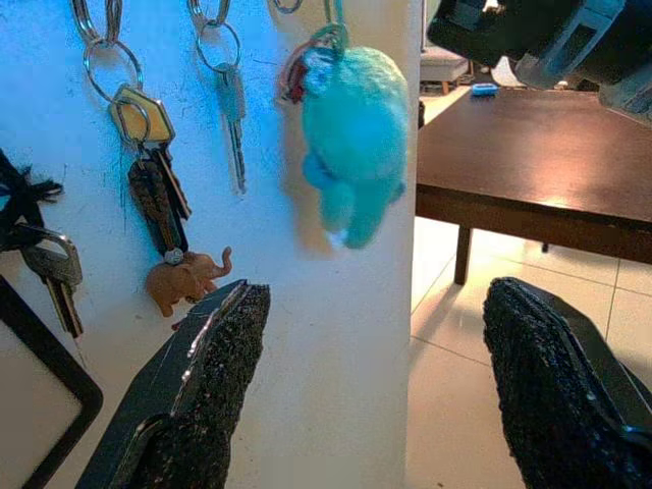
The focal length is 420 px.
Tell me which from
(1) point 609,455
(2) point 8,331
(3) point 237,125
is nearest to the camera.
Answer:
(1) point 609,455

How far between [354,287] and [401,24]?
185 millimetres

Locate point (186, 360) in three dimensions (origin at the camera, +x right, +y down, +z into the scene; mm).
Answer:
(-26, 22, 76)

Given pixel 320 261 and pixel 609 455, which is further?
pixel 320 261

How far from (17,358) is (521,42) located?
0.193 meters

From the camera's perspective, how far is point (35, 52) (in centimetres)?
10.9

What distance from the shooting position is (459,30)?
151mm

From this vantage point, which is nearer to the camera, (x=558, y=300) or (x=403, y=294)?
(x=558, y=300)

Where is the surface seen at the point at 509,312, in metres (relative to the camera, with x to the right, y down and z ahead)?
(0.042, 0.016, 0.097)

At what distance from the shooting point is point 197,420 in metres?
0.072

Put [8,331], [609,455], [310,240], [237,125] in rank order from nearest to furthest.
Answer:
[609,455], [8,331], [237,125], [310,240]

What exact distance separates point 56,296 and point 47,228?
2.1cm

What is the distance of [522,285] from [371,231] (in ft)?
0.376

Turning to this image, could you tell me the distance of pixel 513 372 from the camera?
0.089m

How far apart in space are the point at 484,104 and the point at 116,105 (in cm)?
103.7

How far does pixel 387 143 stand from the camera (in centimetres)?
18.7

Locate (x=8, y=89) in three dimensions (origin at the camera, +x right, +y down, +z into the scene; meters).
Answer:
(-0.082, -0.040, 0.106)

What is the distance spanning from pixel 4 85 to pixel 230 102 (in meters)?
0.079

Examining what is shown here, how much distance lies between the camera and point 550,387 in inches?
2.97

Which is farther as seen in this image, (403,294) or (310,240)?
(403,294)

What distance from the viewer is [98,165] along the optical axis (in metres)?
0.129

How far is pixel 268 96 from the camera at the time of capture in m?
0.190

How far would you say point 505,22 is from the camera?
14.4 centimetres
